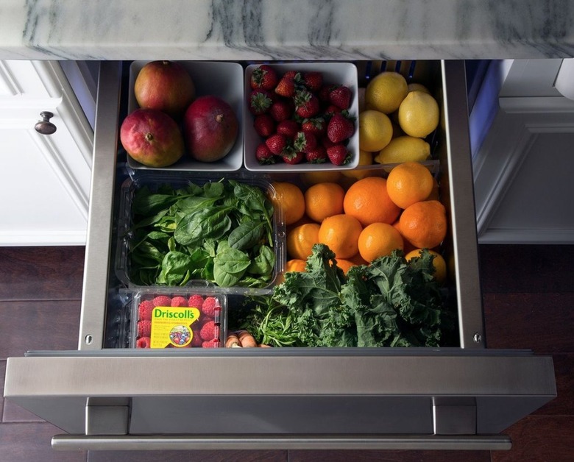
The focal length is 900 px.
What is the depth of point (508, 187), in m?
1.498
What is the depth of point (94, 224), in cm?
109.3
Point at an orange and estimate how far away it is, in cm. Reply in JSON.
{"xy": [370, 201], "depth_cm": 121.3}
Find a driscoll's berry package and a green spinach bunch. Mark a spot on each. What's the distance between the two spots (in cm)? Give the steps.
Driscoll's berry package: at (178, 320), depth: about 114.4 cm
Green spinach bunch: at (202, 235), depth: about 120.8 cm
Difference in the image plane: about 10.9 cm
Depth difference = 120.8 - 114.4 = 6.4 cm
Distance = sqrt(difference in the image plane^2 + depth difference^2) = sqrt(10.9^2 + 6.4^2) = 12.6 cm
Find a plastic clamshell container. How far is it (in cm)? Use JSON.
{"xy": [176, 184], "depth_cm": 125.9}
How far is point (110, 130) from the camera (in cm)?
113.2
